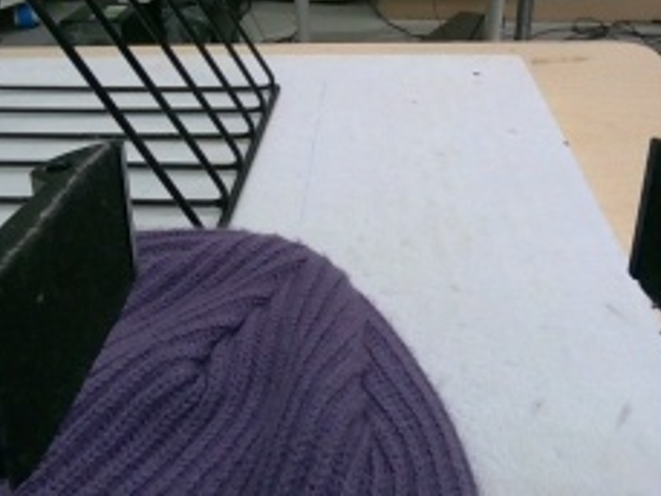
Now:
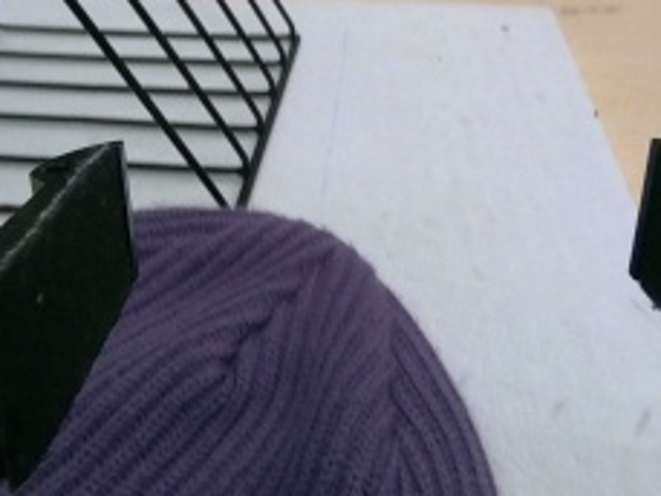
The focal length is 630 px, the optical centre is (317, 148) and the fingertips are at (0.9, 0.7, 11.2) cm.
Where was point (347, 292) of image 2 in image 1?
[320, 294]
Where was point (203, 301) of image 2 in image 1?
[177, 310]
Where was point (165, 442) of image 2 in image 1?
[134, 442]
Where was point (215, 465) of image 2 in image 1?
[185, 464]
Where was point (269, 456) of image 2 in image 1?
[240, 451]
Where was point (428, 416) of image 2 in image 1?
[401, 405]
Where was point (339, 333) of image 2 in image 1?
[311, 330]
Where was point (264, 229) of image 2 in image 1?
[238, 243]
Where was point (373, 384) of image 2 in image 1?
[344, 373]
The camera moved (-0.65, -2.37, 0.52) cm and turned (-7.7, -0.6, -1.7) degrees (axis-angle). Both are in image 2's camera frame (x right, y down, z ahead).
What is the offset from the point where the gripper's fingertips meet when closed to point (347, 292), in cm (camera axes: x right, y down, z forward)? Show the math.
In image 1: (320, 294)
Lens distortion: small
Corrected for the turn = (320, 294) rotated by (7.7, 0.6, 1.7) degrees = (323, 207)
Parallax in y = 207 - 292 = -85 px
Pixels from centre = 207 - 148 = 59 px
Depth = (focal length * move down - pixels from centre * move ahead) / parallax = (630 * (-2.37) - 59 * 0.52) / (-85) = (-1493.1 - 30.68) / (-85) = -1523.78 / (-85) = 17.9 cm
Right of the camera = (x - centre x) * depth / focal length = (347 - 317) * 17.9 / 630 = 0.9 cm
Down from the camera = (y - centre y) * depth / focal length = (292 - 148) * 17.9 / 630 = 4.1 cm
From the fingertips = (right, down, depth) - fingertips = (0.9, 4.1, 17.9) - (0.9, 0.7, 11.2) = (0.0, 3.4, 6.7) cm
If I closed now, would that point be between the fingertips? no
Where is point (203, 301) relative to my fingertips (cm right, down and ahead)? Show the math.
In image 1: (177, 310)
Lens distortion: small
Corrected for the turn = (177, 310) rotated by (7.7, 0.6, 1.7) degrees = (184, 218)
Parallax in y = 218 - 301 = -83 px
Pixels from centre = 218 - 148 = 70 px
Depth = (focal length * move down - pixels from centre * move ahead) / parallax = (630 * (-2.37) - 70 * 0.52) / (-83) = (-1493.1 - 36.4) / (-83) = -1529.5 / (-83) = 18.4 cm
Right of the camera = (x - centre x) * depth / focal length = (203 - 317) * 18.4 / 630 = -3.3 cm
Down from the camera = (y - centre y) * depth / focal length = (301 - 148) * 18.4 / 630 = 4.5 cm
From the fingertips = (right, down, depth) - fingertips = (-3.3, 4.5, 18.4) - (0.9, 0.7, 11.2) = (-4.2, 3.8, 7.2) cm
If I closed now, would that point be between the fingertips? no
